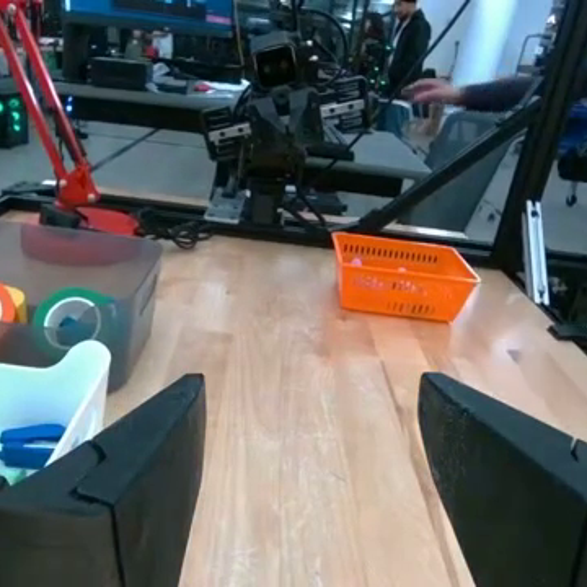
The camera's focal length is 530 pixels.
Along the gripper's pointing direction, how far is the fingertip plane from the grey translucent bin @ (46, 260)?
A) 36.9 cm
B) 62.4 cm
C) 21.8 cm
A) 36.9 cm

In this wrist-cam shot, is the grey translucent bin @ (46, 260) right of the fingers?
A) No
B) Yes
A) No

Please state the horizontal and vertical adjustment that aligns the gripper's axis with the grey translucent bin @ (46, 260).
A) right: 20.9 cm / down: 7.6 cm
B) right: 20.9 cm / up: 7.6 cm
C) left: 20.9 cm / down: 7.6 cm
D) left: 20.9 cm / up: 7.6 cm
C) left: 20.9 cm / down: 7.6 cm

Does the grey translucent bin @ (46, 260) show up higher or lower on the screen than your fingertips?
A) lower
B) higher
B) higher

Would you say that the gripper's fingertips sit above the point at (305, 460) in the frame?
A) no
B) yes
B) yes

